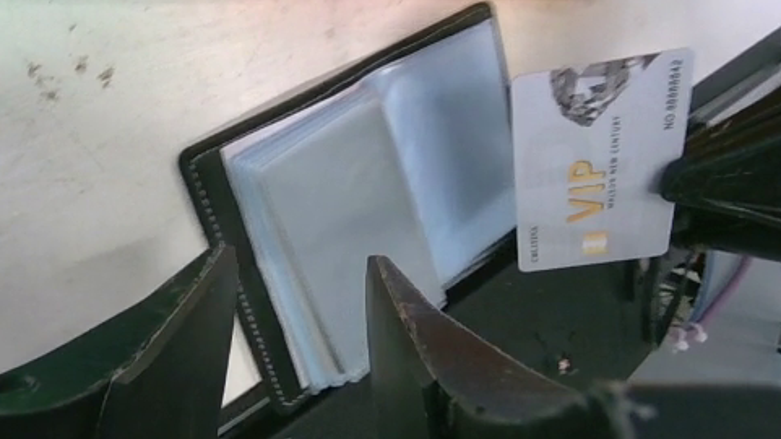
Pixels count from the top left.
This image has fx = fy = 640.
Question: Could you tell me whether the card would fit into a gap 0.08 m wide?
A) Yes B) No
Answer: A

Question: So how far away from us is the card in this picture?
A) 0.20 m B) 0.12 m C) 0.35 m
Answer: A

